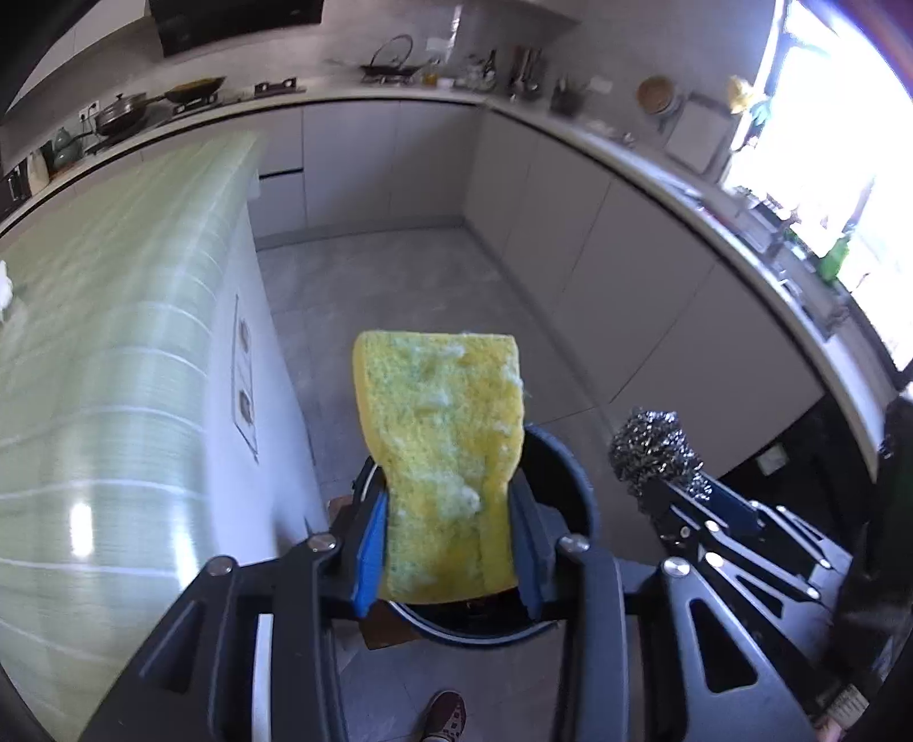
How wide does the hand have to open to take the yellow sponge? Measure in cm. Answer: approximately 4.5 centimeters
depth from camera for the yellow sponge
Measure in cm. Answer: approximately 12.0 centimeters
